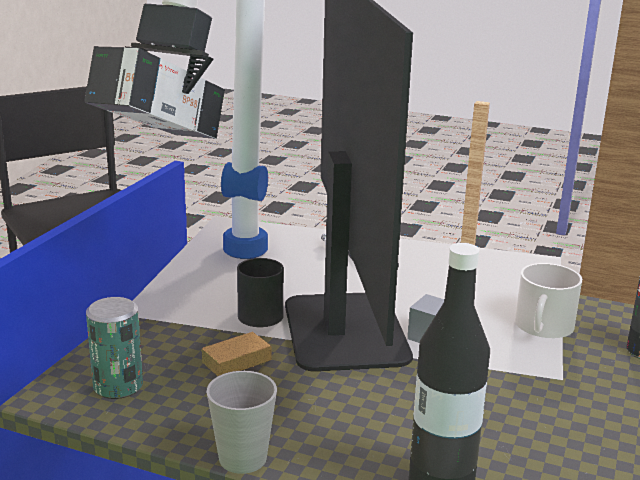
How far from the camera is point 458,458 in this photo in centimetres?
94.9

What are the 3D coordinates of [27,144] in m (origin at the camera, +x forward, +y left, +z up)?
(2.984, 1.003, 0.328)

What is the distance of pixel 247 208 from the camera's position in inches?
60.56

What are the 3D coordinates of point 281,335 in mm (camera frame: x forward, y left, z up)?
(1316, 58, -144)

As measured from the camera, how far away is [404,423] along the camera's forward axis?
1118 mm

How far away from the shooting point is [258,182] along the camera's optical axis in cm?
150.8

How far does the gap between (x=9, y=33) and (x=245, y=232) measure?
3.351 meters

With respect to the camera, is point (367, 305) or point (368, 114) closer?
point (368, 114)

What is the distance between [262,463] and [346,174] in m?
0.407

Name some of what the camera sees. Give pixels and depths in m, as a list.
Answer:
- can (114, 347): 1.118 m
- cup (242, 425): 0.982 m

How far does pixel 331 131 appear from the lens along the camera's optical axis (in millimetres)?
1384

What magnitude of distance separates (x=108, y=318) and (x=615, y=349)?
0.740 m

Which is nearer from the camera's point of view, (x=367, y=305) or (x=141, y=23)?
(x=141, y=23)

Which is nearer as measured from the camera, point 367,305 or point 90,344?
point 90,344

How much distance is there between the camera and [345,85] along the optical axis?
1235 millimetres

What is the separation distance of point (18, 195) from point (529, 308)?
360.2cm

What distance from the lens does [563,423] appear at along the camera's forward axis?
1.127m

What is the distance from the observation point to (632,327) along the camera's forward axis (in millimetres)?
1275
